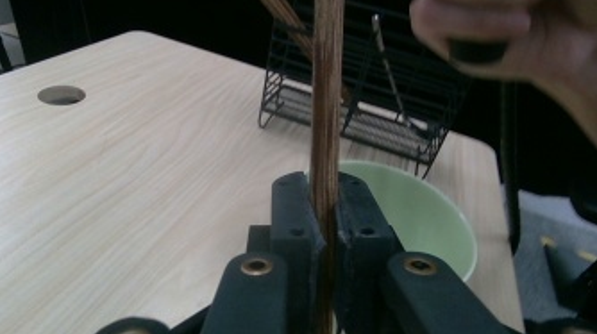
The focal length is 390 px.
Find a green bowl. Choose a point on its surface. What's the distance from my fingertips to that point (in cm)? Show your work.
Where the fingertips would meet: at (312, 205), depth ≈ 11.4 cm
Green bowl: at (428, 220), depth ≈ 27.8 cm
Forward = object depth - fingertip depth = 27.8 - 11.4 = 16.4 cm
Right of the fingertips ≈ 9.7 cm
Down from the fingertips ≈ 2.2 cm
Straight-line distance = √(forward² + right² + down²) = √(16.4² + 9.7² + 2.2²) = 19.2 cm
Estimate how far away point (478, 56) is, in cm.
17.5
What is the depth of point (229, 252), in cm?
31.1
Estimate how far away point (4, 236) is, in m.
0.283
